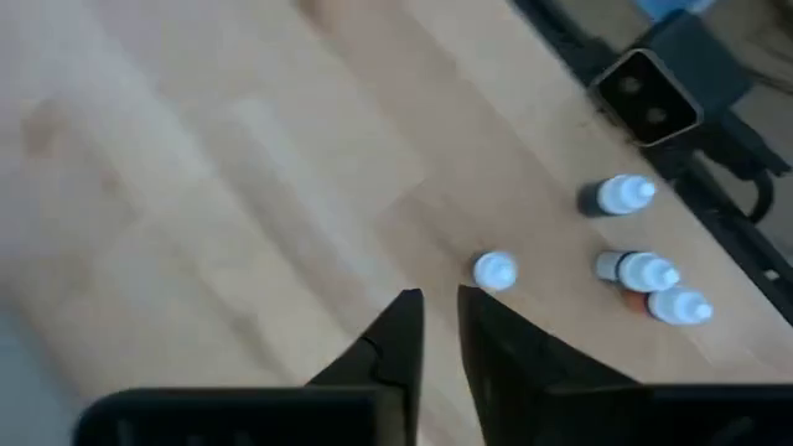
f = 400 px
Does the bottle at [646, 273] have a width larger than 0.69 centimeters? Return a boolean. True
How far off is the bottle at [646, 273] from whoever took this picture? About 16.9 centimeters from the camera.
